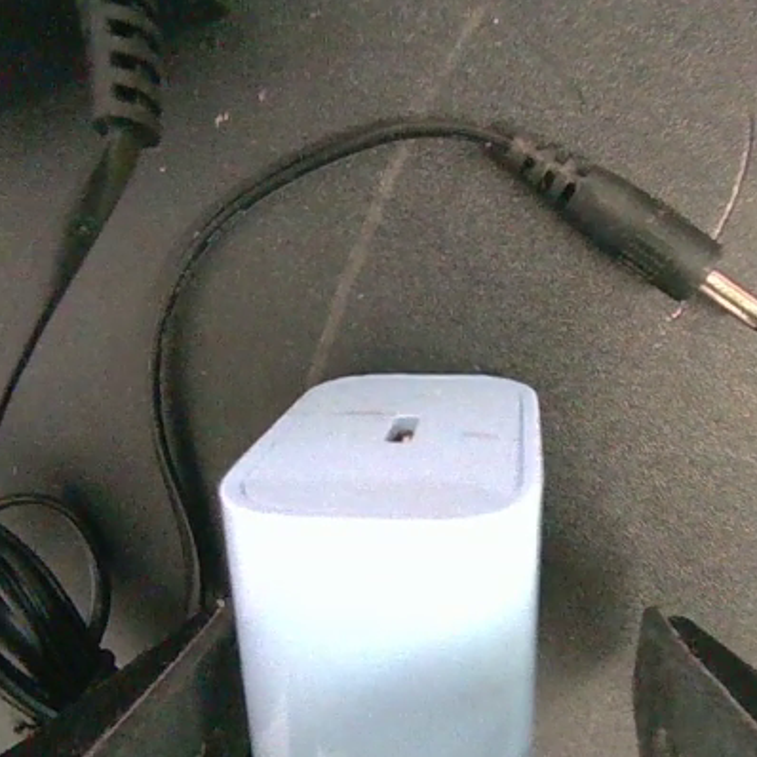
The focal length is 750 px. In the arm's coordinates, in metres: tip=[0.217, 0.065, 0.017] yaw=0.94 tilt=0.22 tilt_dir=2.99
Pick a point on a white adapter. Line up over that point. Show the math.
White adapter: pixel (390, 584)
Going straight down, the gripper lands at: (444, 654)
Gap right in the picture ≈ -0.001 m
Gap up in the picture ≈ 0.028 m
Picture right, in the arm's axes = (cos(yaw), sin(yaw)) = (cos(0.94), sin(0.94)) = (0.590, 0.808)
Picture up, in the arm's axes = (-sin(yaw), cos(yaw)) = (-0.808, 0.590)
Move = gap right * picture right + gap up * picture up = -0.001 * (0.590, 0.808) + 0.028 * (-0.808, 0.590) = (-0.023, 0.016) m
Goal = tip + move = (0.217, 0.065) + (-0.023, 0.016) = (0.194, 0.081) m
Length of the move = sqrt((-0.023)^2 + 0.016^2) = 0.028 m
Lined up to begin with (within 0.02 m)? 0.028 >= 0.02, so no
